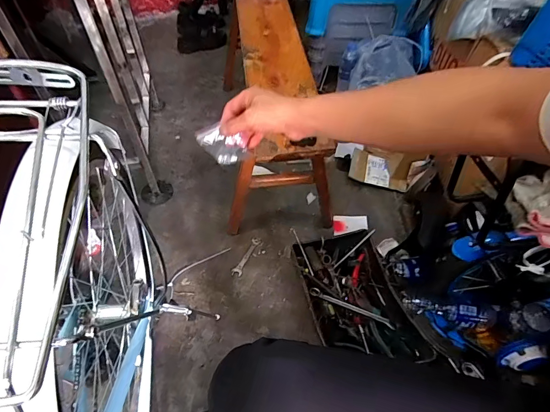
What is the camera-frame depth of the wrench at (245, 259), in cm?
102.7
